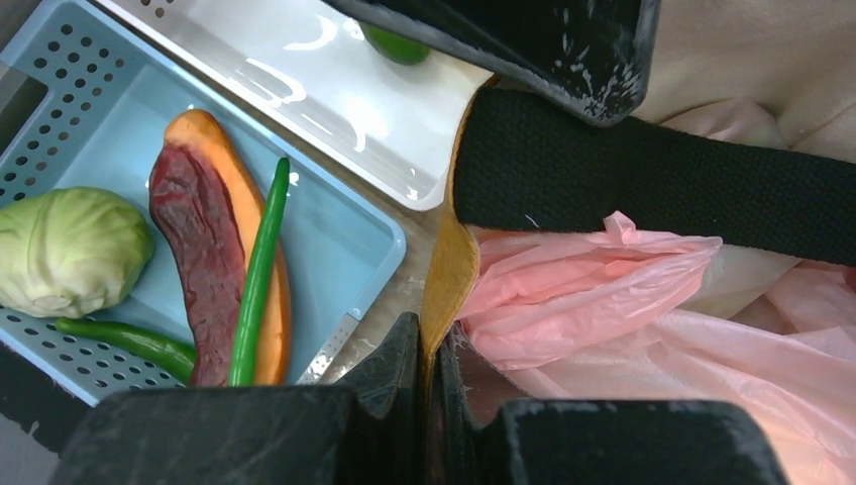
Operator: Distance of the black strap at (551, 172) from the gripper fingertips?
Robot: Approx. 6.7 centimeters.
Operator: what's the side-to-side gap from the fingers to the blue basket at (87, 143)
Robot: Left 29.2 centimeters.
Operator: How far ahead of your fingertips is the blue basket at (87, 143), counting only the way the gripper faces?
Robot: Approx. 23.2 centimeters.
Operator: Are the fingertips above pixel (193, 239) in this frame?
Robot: No.
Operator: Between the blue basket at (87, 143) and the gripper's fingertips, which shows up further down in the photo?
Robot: The gripper's fingertips.
